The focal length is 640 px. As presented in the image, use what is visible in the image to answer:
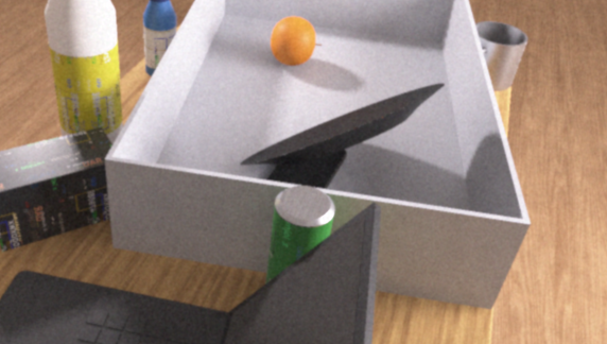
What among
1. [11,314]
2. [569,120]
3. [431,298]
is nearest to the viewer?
[11,314]

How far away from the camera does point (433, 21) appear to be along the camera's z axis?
111.4 cm

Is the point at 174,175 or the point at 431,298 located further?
the point at 431,298

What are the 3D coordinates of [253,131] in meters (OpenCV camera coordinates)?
(-0.069, -0.056, 0.865)

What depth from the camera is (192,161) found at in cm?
79.8

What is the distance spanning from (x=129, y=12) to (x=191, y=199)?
2.33 metres

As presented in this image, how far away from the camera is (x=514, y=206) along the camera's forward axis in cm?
63.3

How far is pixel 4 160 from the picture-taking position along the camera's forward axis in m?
0.64

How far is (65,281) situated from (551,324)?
4.446 ft

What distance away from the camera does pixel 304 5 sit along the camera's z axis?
1.12 meters

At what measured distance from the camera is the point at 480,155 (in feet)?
2.56

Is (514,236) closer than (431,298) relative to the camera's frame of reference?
Yes

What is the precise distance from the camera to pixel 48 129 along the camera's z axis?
2.02m

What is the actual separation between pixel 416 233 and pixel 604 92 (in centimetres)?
230.0

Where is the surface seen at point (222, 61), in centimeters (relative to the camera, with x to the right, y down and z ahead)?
(-12.9, -17.7, 100.5)

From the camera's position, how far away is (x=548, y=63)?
276.8 cm

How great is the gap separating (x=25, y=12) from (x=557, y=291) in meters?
2.28
